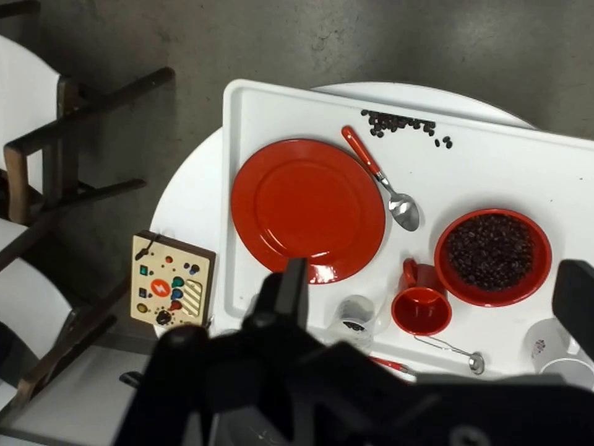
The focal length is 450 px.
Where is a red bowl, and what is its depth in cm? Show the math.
Pixel: (485, 297)
Opposite edges: (434, 258), (551, 258)
Size in pixels = 551 - 434 = 117 px
Actual size ≈ 16.5 cm
Depth = focal length · actual size / size in pixels = 450 · 16.5 / 117 = 63.5 cm
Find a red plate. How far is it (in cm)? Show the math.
Pixel: (306, 204)
Opposite edges: (232, 185), (384, 234)
Size in pixels = √((384 - 232)² + (234 - 185)²) = 160 px
Actual size ≈ 25.5 cm
Depth = focal length · actual size / size in pixels = 450 · 25.5 / 160 = 71.7 cm
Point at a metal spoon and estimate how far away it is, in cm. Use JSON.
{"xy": [405, 212], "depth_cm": 70.6}
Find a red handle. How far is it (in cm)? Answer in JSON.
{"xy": [361, 150], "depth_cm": 67.9}
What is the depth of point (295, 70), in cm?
142.9
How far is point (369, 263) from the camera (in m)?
0.767
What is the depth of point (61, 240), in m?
1.975
